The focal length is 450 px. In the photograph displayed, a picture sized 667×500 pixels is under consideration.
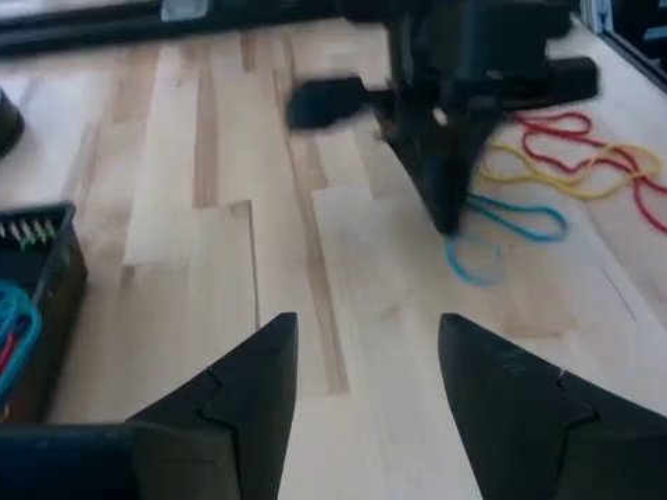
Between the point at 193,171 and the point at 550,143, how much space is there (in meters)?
0.28

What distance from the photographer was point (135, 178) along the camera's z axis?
1.144ft

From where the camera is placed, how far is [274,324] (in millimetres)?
98

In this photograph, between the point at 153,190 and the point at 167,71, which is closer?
the point at 153,190

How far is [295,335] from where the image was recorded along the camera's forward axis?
0.10 meters

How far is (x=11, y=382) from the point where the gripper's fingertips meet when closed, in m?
0.17

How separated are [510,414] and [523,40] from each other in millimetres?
184

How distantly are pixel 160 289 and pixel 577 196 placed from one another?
286mm

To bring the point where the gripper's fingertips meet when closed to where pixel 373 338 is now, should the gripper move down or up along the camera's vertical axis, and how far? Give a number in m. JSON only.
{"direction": "down", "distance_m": 0.029}

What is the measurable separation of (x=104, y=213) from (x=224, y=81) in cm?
18.5

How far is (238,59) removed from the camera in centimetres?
46.1

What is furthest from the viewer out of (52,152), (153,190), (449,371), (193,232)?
(52,152)

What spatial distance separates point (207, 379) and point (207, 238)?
0.804ft

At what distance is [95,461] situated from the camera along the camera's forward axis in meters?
0.03

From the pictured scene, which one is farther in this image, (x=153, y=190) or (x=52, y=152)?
(x=52, y=152)

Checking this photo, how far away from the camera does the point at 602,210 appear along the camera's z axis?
1.000 feet

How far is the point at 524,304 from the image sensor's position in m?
0.26

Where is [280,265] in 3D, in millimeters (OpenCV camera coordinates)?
(-34, 10, 287)

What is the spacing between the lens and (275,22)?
1.651 feet

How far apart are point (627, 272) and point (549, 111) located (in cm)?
16.8

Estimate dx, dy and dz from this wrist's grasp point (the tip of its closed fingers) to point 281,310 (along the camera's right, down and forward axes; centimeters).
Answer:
(-4.0, 1.6, 15.6)

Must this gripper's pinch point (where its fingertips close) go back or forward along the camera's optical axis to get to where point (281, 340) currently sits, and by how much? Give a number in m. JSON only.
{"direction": "back", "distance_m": 0.022}

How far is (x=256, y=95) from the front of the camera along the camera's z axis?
16.35 inches

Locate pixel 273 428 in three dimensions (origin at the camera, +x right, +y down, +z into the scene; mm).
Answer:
(-11, 31, 78)

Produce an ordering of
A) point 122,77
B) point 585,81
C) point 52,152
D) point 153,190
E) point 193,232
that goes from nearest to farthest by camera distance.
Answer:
point 585,81
point 193,232
point 153,190
point 52,152
point 122,77

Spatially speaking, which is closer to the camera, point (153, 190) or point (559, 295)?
point (559, 295)

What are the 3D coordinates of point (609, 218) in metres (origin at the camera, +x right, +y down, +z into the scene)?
(0.184, -0.021, 0.300)
